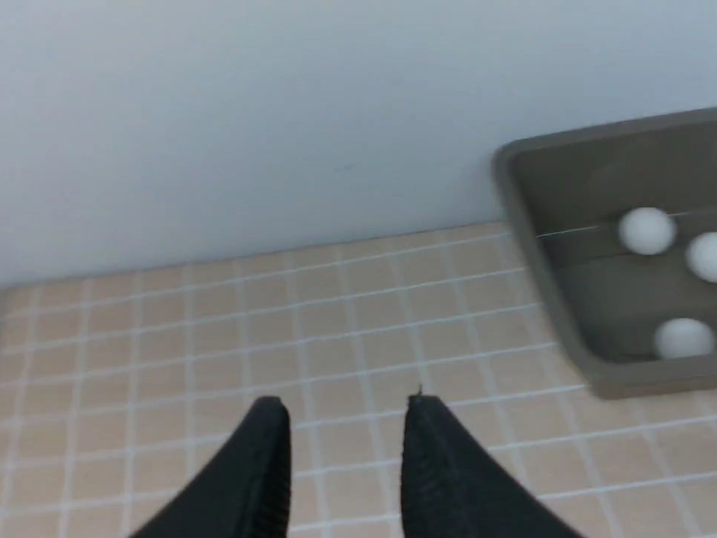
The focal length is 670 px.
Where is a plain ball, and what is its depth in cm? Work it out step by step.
Location: (646, 226)
Opposite edges: (647, 207), (647, 255)
Span in pixels = 255 − 207 = 48 px
Physical span ≈ 3.9 cm
Distance from the camera = focal length × physical span ÷ span in pixels = 670 × 3.9 ÷ 48 = 54.4 cm
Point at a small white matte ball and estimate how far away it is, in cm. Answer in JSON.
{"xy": [686, 338], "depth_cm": 48.0}
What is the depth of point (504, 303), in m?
0.558
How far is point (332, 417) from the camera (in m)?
0.515
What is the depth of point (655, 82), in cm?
53.2
